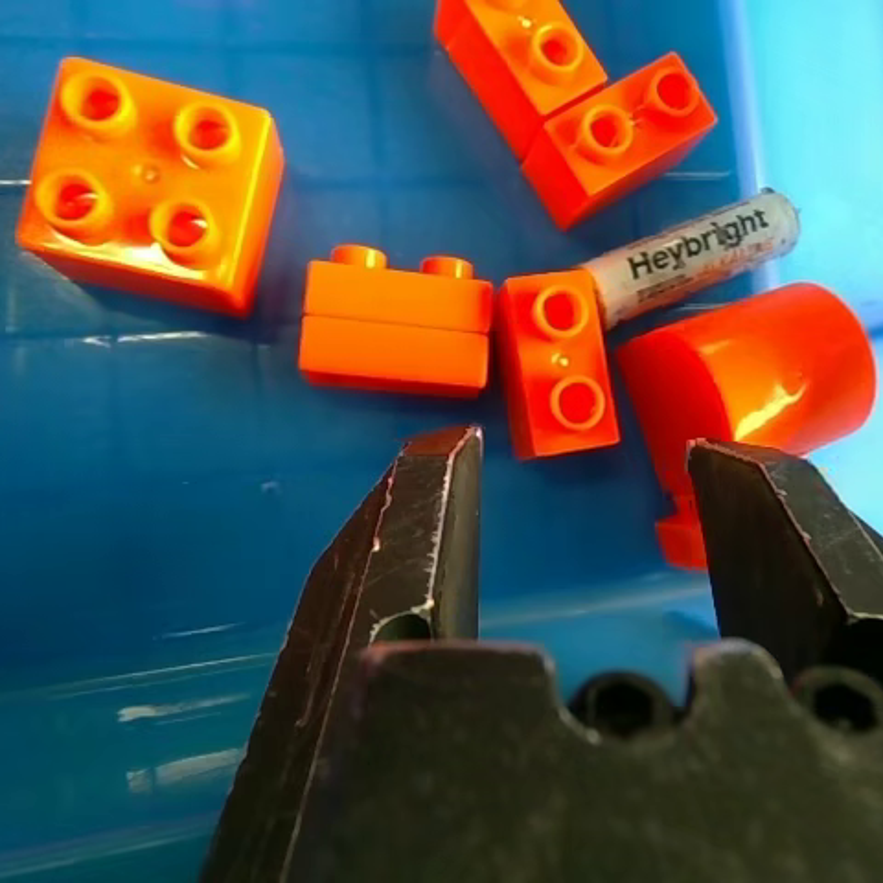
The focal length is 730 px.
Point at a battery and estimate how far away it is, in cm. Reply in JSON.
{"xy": [687, 260], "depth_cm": 14.1}
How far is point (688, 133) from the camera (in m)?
0.14
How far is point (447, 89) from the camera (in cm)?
14.8
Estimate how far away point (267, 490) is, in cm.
12.8
